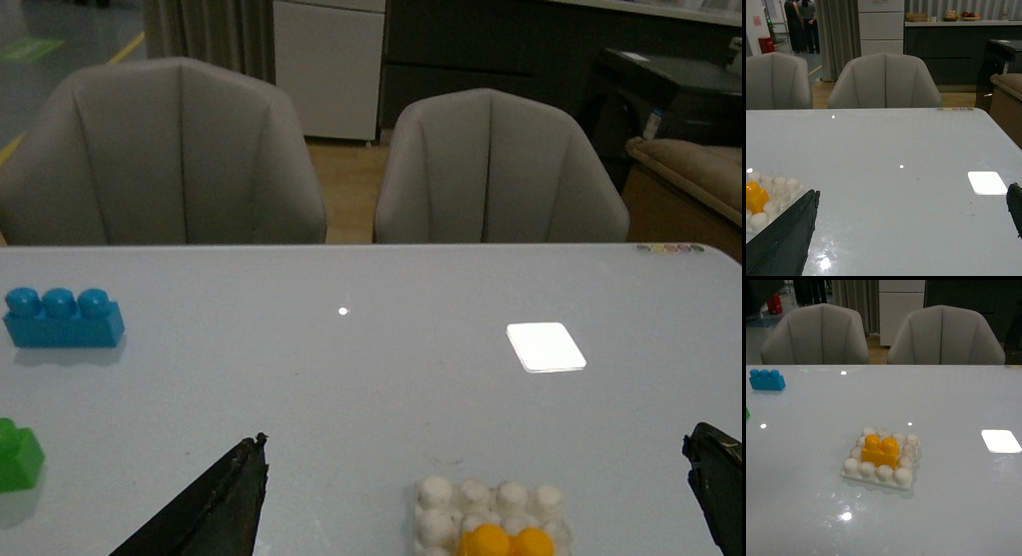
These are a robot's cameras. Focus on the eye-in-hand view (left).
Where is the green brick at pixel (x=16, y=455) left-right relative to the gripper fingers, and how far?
31.0 cm to the left.
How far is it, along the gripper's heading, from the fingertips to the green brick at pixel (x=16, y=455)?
Approximately 20.7 cm.
